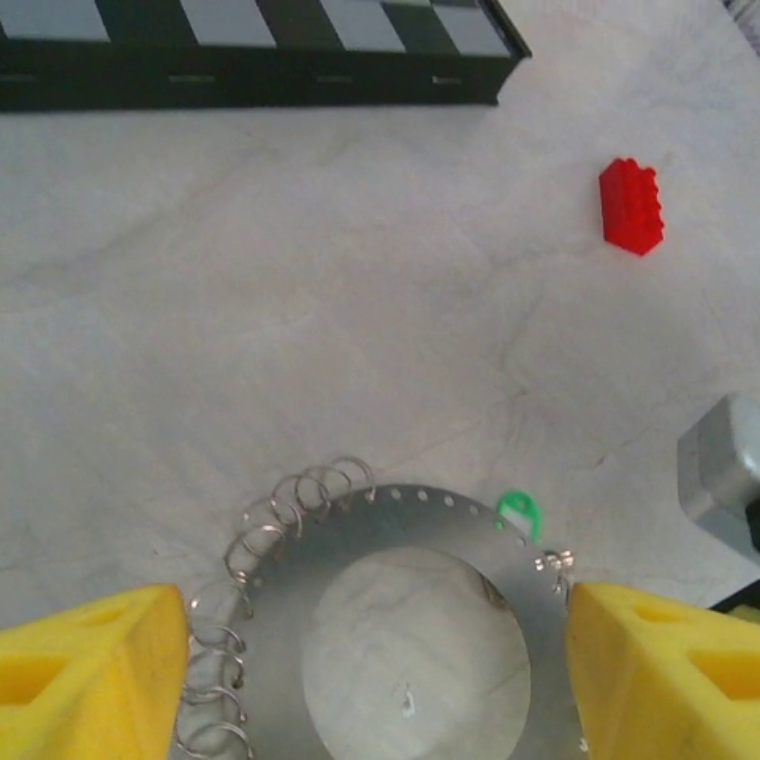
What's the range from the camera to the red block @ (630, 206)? Around 0.398 meters.
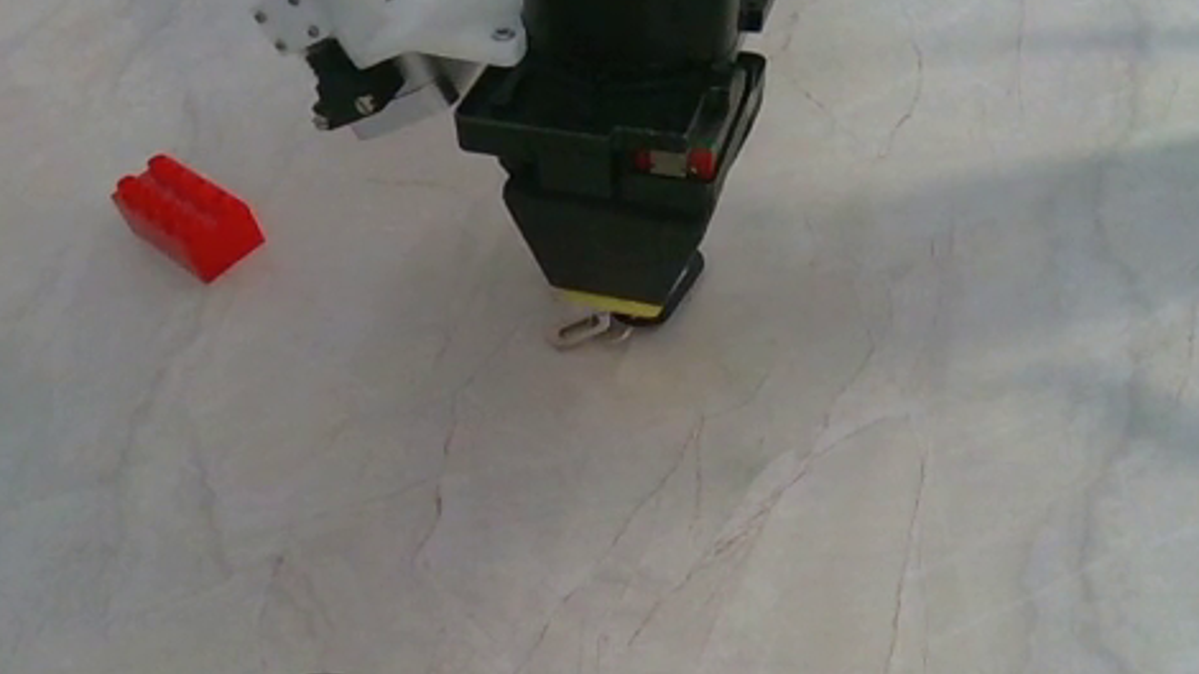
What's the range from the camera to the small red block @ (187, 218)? Around 0.401 meters.
